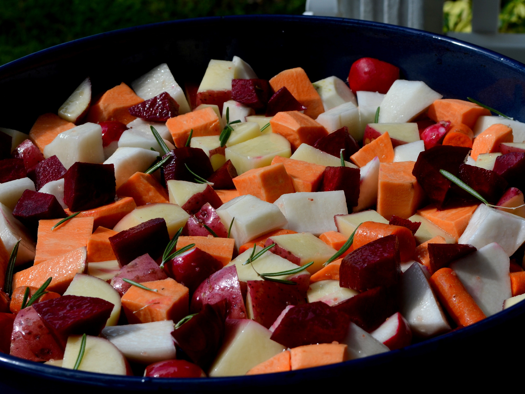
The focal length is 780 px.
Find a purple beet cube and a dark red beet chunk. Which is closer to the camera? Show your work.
Purple beet cube: pixel (140, 241), depth ≈ 37.9 cm
Dark red beet chunk: pixel (312, 325), depth ≈ 32.0 cm
Comparison: 32.0 < 37.9
Answer: dark red beet chunk
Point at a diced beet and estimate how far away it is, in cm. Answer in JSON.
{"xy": [74, 315], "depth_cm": 32.4}
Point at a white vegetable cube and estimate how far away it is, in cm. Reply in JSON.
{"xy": [312, 210], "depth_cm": 40.1}
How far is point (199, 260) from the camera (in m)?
0.367
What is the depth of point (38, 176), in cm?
44.1
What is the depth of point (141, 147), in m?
0.450
